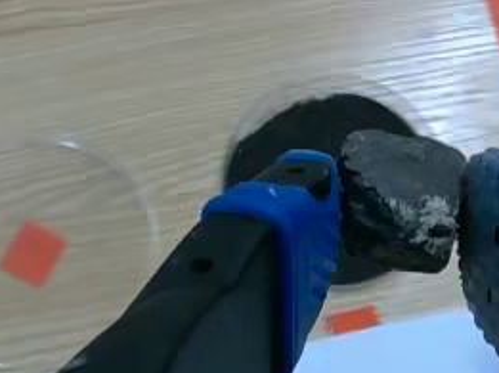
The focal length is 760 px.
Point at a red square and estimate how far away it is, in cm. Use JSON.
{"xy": [31, 257], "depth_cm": 29.0}
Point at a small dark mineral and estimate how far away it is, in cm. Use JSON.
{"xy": [400, 180], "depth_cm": 13.9}
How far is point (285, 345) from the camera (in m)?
0.123
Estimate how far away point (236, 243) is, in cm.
10.8
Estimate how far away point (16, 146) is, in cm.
30.5
